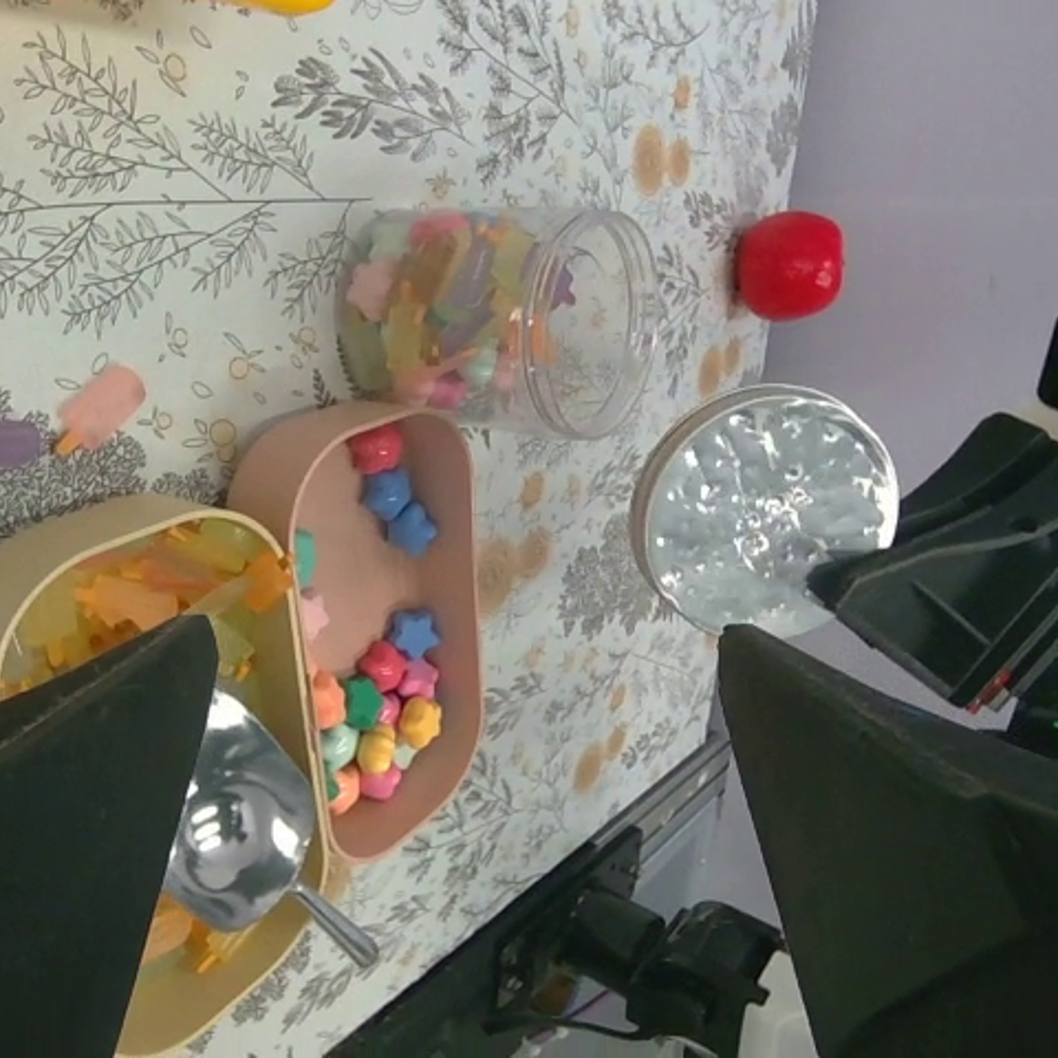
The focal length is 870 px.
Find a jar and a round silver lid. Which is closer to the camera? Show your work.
Jar: pixel (497, 318), depth ~ 30.3 cm
Round silver lid: pixel (770, 479), depth ~ 26.8 cm
Comparison: 26.8 < 30.3
Answer: round silver lid
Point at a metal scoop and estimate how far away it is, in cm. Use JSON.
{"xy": [252, 810], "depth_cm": 29.1}
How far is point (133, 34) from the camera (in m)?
0.255
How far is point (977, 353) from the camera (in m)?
0.672
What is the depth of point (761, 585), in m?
0.281
